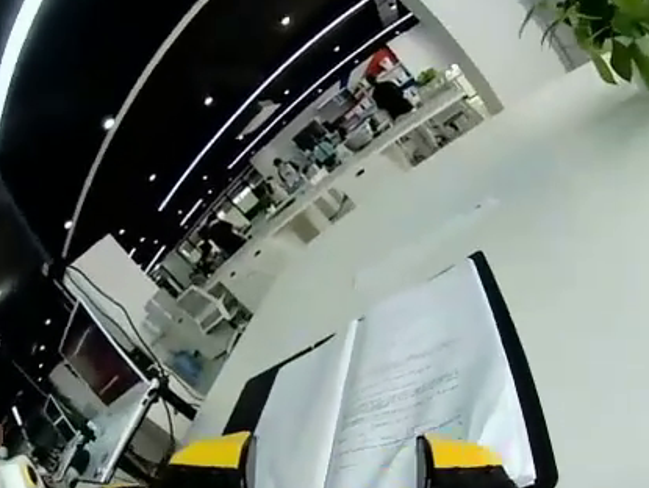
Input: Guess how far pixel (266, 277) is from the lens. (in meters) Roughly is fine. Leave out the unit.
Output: 2.86
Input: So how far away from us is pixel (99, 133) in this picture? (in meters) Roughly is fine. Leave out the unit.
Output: 2.72
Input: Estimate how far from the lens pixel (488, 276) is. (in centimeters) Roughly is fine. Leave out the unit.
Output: 35
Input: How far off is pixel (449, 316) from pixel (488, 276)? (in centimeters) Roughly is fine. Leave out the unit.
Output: 7
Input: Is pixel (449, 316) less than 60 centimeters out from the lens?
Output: Yes.
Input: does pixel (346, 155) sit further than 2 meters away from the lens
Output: Yes.
